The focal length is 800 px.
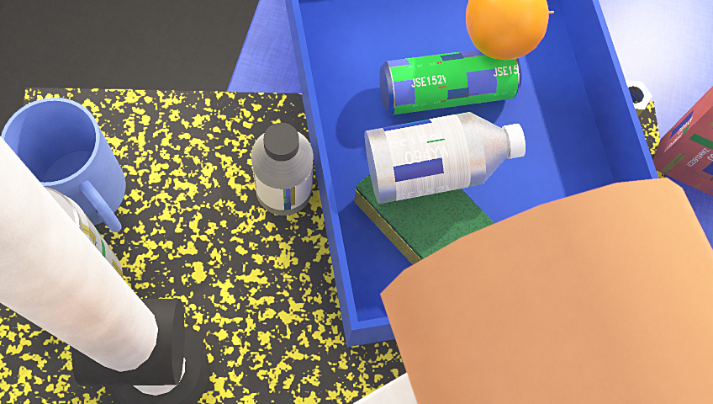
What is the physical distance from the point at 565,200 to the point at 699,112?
575 mm

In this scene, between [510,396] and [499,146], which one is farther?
[499,146]

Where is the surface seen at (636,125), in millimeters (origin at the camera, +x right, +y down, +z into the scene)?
(260, -71, 745)

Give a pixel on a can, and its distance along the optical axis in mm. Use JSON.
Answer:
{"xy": [446, 81], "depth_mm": 774}

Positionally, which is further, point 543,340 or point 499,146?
point 499,146

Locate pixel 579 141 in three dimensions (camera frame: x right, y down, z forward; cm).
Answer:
(22.8, -6.1, 81.6)

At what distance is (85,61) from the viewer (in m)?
1.629

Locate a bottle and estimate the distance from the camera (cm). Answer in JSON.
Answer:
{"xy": [282, 169], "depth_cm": 68.7}

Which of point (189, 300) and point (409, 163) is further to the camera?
point (189, 300)

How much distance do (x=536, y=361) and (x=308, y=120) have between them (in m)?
0.592

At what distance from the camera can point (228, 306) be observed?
73.5 cm

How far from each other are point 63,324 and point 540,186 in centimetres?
52.2

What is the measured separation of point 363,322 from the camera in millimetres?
662

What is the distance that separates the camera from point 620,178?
0.787 m

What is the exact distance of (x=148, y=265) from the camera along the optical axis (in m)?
0.744

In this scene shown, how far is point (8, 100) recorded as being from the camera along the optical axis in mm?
1588

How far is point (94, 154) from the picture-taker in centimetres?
66.6

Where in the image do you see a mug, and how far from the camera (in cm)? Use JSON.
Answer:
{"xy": [64, 151], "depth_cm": 76.6}

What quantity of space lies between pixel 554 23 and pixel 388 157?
305 millimetres

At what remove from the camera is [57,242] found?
0.326 meters
